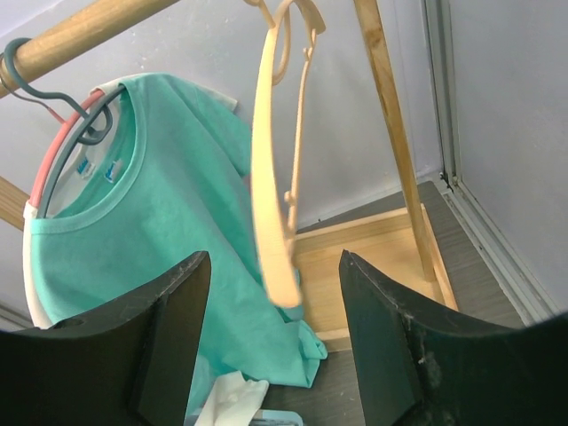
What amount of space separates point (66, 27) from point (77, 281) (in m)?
0.23

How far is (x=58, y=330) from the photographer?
0.215 ft

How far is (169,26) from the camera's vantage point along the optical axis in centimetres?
52.4

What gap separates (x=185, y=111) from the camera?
0.50m

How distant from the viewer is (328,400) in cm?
55.7

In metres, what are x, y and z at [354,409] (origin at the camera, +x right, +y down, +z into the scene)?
(0.116, 0.297, 0.533)

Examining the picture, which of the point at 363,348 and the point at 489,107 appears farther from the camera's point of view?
the point at 489,107

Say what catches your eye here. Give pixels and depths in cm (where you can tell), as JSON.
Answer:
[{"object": "teal t-shirt", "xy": [151, 248], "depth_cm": 41.6}, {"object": "red hanger", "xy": [52, 151]}, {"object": "empty pale wooden hanger", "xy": [273, 186]}, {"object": "wooden rail", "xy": [80, 34], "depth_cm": 29.5}]

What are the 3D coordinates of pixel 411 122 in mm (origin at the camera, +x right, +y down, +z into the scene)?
(262, -187, 688)

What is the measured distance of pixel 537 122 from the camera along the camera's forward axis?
1.352 ft

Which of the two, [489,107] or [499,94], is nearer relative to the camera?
[499,94]

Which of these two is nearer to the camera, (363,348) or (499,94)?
(363,348)

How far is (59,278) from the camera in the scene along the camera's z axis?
316 millimetres

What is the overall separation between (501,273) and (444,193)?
0.22 m

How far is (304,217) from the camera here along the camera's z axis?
0.84 m

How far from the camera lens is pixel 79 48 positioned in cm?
30.7

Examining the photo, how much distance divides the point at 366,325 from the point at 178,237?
0.36 meters

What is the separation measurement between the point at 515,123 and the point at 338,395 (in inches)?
18.68
